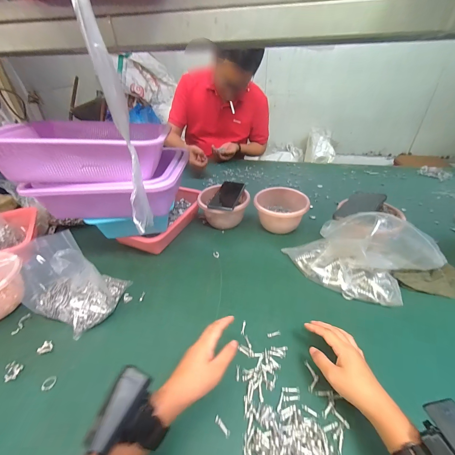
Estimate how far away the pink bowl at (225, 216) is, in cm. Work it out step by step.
Endpoints: (197, 201), (250, 201)
Physical span ≈ 15.6 cm
Apparent span = 250 - 197 = 53 px
Focal length ≈ 230 px
Depth = focal length × physical span / apparent span = 230 × 15.6 / 53 = 67.7 cm
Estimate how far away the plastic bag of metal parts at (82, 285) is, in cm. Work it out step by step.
Endpoints: (26, 248), (107, 317)
Physical span ≈ 21.3 cm
Apparent span = √((107 - 26)² + (317 - 248)²) = 106 px
Depth = focal length × physical span / apparent span = 230 × 21.3 / 106 = 46.2 cm
